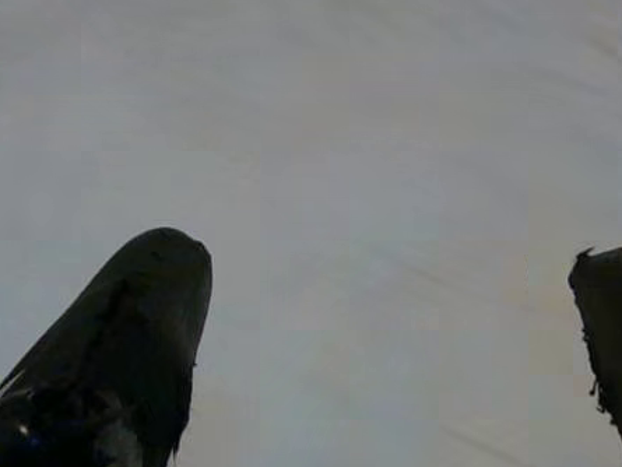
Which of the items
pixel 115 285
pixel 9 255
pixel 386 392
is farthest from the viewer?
pixel 9 255

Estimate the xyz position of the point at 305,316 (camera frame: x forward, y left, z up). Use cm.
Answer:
(25.6, 0.2, -3.7)

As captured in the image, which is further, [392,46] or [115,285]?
[392,46]

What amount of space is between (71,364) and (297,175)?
260mm

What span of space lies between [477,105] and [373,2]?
6.54 inches

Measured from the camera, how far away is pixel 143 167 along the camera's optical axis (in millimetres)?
336

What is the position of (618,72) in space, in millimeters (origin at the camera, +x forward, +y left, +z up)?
(359, -205, 108)

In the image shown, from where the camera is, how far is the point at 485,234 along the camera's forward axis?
0.28 meters

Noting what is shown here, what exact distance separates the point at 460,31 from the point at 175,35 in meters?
0.22

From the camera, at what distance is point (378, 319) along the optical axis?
0.25 metres

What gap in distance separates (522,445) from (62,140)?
0.31 metres

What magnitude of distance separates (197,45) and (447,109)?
0.662 feet

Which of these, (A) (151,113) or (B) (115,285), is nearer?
(B) (115,285)

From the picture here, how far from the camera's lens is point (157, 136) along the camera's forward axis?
35.6cm

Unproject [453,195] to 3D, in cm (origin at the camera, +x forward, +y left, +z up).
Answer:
(29.7, -7.6, 2.0)

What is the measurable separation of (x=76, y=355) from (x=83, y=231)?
0.842 ft

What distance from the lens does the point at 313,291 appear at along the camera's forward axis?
0.27 meters

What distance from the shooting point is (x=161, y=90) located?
392 mm

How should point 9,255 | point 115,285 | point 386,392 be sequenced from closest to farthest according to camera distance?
point 115,285 < point 386,392 < point 9,255

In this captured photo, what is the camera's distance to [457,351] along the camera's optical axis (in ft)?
0.78

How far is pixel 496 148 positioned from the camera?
1.049 ft

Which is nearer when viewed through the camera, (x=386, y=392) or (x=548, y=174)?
(x=386, y=392)

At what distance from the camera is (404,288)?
10.23 inches
